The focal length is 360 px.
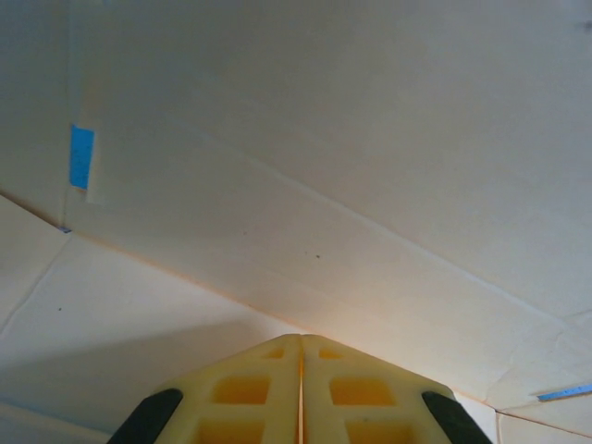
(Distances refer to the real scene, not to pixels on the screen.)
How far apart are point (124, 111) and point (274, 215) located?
0.037 m

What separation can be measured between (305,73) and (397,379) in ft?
0.190

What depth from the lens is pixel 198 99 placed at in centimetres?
6.6

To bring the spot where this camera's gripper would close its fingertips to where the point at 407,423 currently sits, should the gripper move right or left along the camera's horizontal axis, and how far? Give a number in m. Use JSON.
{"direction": "right", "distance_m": 0.016}

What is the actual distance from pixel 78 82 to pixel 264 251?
5.2cm

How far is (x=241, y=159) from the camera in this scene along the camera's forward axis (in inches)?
2.89

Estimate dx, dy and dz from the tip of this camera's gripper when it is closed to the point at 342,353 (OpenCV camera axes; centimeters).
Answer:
(0.9, -0.6, -1.5)

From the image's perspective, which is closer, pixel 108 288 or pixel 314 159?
pixel 314 159

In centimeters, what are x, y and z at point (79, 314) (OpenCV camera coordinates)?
(-5.3, 2.3, 8.8)

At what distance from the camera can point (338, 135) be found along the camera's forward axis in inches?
2.67

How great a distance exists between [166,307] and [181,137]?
0.048 metres

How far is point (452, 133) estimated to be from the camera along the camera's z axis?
0.065 meters

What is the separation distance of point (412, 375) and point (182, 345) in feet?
0.191

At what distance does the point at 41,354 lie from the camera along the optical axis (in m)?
0.082

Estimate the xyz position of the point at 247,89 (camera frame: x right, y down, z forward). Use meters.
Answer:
(-0.009, -0.024, 0.064)

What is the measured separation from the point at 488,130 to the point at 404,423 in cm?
5.2

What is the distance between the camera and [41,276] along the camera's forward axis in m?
0.088

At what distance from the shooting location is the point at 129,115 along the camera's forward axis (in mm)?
70

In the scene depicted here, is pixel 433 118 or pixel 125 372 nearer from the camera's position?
pixel 433 118

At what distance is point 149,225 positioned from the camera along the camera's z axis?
8.8 cm

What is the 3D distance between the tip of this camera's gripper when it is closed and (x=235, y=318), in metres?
0.022

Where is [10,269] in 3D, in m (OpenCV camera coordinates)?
(-0.068, 0.012, 0.085)

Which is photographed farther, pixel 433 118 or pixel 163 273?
pixel 163 273

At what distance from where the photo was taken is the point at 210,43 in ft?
0.196
